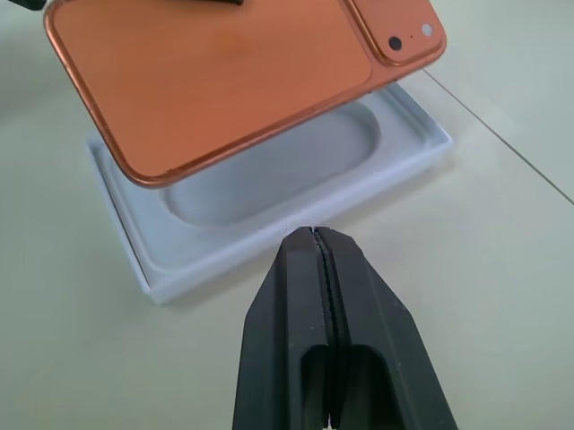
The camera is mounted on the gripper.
* **the point at (370, 219) z distance from camera:** 19.6 cm
* **the point at (481, 188) z distance from camera:** 21.2 cm
* **the point at (387, 103) z distance from camera:** 24.1 cm
* **the white tray at (269, 192) z distance from camera:** 20.0 cm
* **the point at (411, 162) z distance from camera:** 21.4 cm
